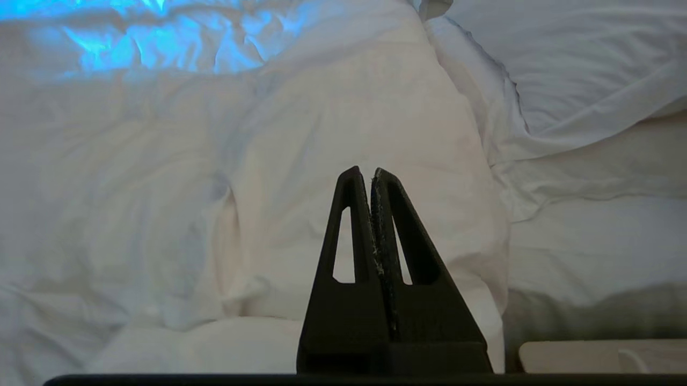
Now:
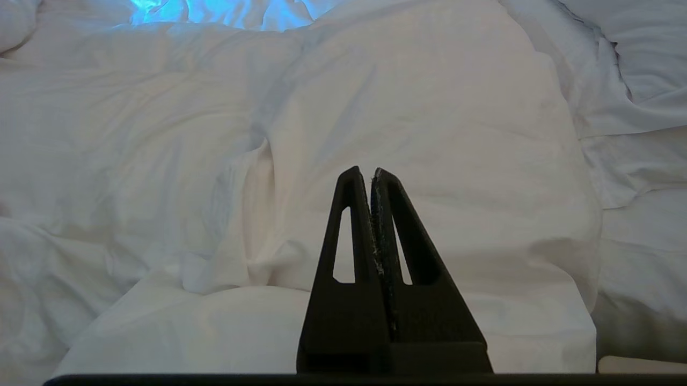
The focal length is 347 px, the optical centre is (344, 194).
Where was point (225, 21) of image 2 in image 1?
[179, 64]
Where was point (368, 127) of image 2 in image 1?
[317, 171]
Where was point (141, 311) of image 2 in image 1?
[131, 352]
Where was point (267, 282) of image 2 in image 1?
[240, 313]
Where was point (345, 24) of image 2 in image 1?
[292, 74]
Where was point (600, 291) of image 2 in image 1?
[514, 290]
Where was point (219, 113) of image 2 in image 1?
[182, 161]
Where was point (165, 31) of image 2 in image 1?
[119, 78]
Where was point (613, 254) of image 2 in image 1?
[524, 258]
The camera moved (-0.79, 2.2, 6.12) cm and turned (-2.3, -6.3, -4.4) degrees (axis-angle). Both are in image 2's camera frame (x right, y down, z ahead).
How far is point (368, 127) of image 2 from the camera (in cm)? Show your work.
In image 1: (317, 171)
Lens distortion: small
Without the rotation = (317, 171) rotated by (2.3, 6.3, 4.4) degrees = (358, 156)
Disparity in y = 156 - 127 = 29 px
Pixels from centre = 156 - 194 = -38 px
Depth = (focal length * move down - pixels from centre * move ahead) / disparity = (347 * 2.2 - (-38) * 6.12) / 29 = (763.4 - (-232.56)) / 29 = 995.96 / 29 = 34.3 cm
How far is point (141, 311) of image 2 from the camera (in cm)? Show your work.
In image 1: (131, 352)
Lens distortion: small
Without the rotation = (131, 352) rotated by (2.3, 6.3, 4.4) degrees = (173, 313)
Disparity in x = 173 - 141 = 32 px
Pixels from centre = 173 - 344 = -171 px
Depth = (focal length * move right - pixels from centre * move ahead) / disparity = (347 * (-0.79) - (-171) * 6.12) / 32 = (-274.13 - (-1046.52)) / 32 = 772.39 / 32 = 24.1 cm
